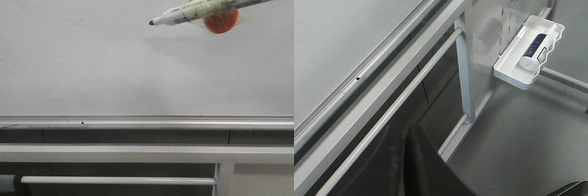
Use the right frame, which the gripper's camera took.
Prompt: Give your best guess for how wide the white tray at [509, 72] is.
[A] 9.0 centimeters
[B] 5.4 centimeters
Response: A

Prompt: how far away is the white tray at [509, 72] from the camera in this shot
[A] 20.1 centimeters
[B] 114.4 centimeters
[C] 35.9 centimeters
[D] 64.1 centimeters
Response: D

